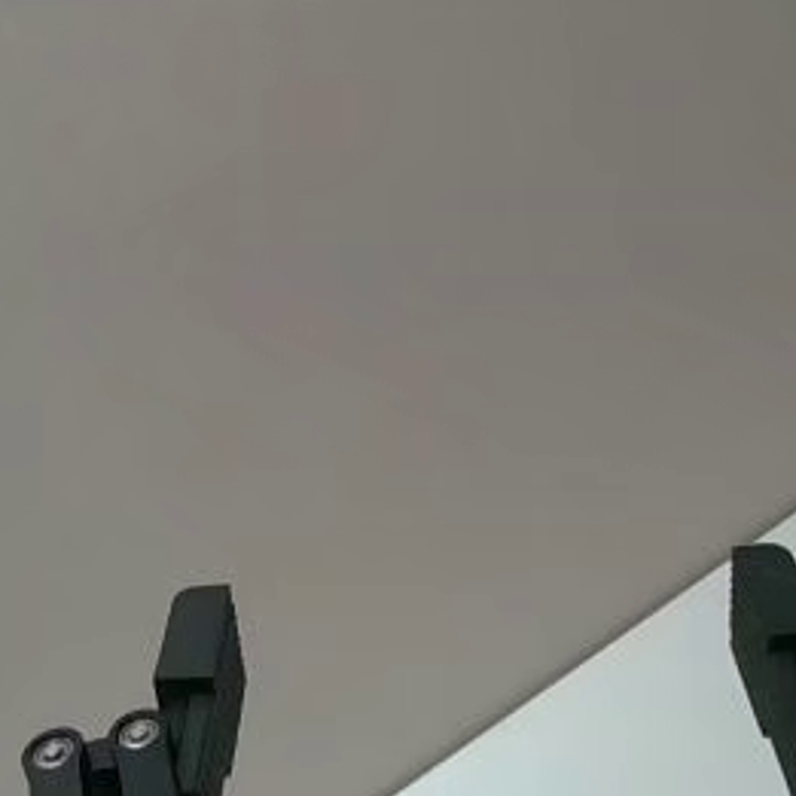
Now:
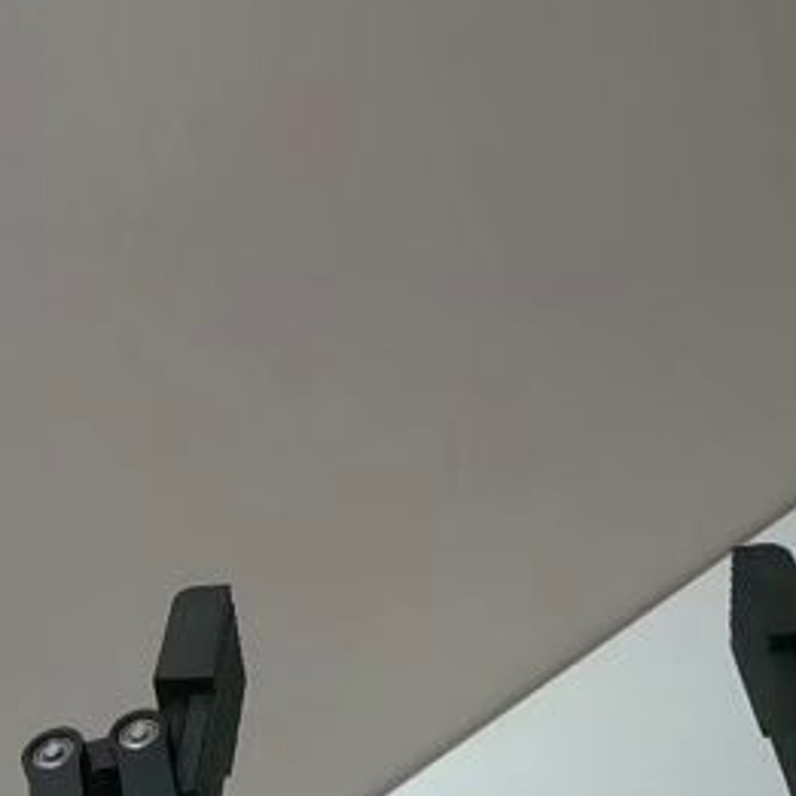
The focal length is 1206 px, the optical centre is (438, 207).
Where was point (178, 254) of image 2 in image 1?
[179, 258]
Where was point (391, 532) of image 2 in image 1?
[392, 534]
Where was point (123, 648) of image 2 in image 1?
[125, 650]
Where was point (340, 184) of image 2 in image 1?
[340, 188]
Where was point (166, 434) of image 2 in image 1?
[167, 438]
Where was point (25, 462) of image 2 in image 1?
[27, 465]
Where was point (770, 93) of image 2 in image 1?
[770, 96]
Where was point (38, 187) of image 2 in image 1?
[39, 192]
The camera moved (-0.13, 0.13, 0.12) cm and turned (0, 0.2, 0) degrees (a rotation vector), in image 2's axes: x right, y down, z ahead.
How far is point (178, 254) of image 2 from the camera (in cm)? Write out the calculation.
In image 1: (179, 258)
Lens distortion: small
With the camera's turn undone = (179, 258) rotated by (0, -0.2, 0) degrees = (175, 258)
Shift in y = 258 - 254 = 4 px, too small to triangulate
Estimated depth ≈ 32.7 cm
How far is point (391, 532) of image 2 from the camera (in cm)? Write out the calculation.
In image 1: (392, 534)
Lens distortion: small
With the camera's turn undone = (392, 534) rotated by (0, -0.2, 0) degrees = (388, 534)
Shift in x = 388 - 391 = -3 px, too small to triangulate
Estimated depth ≈ 36.6 cm
